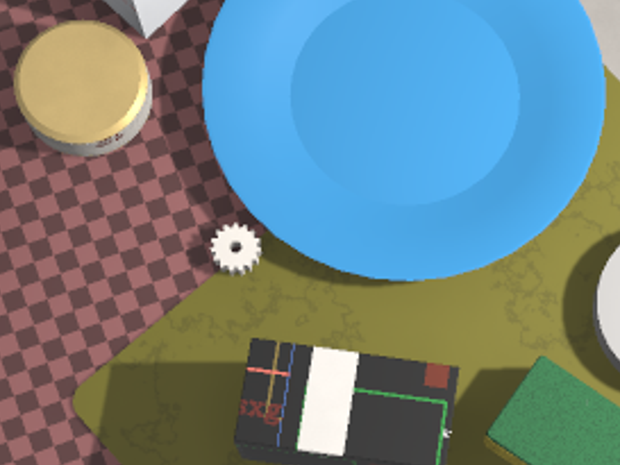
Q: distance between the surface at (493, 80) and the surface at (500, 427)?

0.25 m

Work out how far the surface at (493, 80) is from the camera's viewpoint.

1.24 m

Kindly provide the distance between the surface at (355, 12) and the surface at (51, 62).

0.20 m

